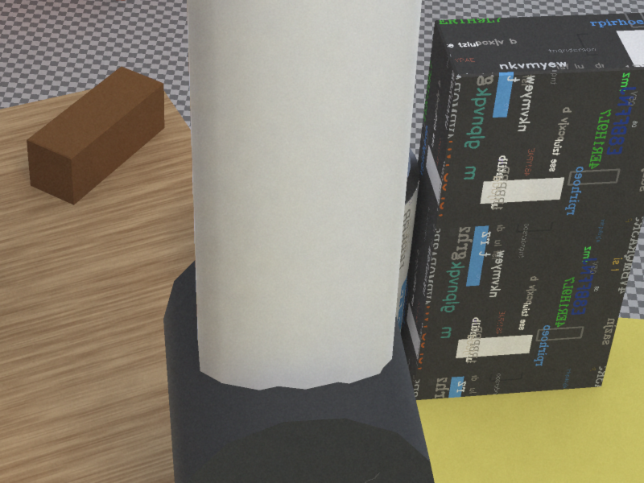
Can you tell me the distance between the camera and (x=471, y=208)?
0.601m

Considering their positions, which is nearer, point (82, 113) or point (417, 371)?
point (417, 371)

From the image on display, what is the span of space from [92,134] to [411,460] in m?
0.394

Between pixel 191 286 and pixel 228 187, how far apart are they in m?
0.087

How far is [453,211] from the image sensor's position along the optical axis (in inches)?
23.63

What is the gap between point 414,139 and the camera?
222.3cm

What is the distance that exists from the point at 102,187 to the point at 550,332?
0.244 m

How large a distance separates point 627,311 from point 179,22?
87.5 centimetres

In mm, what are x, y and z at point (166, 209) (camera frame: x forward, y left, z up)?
(758, 77, 16)

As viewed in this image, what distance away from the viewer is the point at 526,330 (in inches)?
25.61

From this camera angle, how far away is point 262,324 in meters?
0.378

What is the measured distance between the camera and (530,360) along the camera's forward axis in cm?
66.3

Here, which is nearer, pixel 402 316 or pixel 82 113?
pixel 402 316

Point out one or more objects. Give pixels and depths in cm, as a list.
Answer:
- block (96, 134): 75.2 cm

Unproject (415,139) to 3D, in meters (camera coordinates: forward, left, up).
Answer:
(2.223, -0.135, 0.147)

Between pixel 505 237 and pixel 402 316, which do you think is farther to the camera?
pixel 402 316

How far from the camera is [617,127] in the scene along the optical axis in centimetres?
58.5

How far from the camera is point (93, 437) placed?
2.109 ft
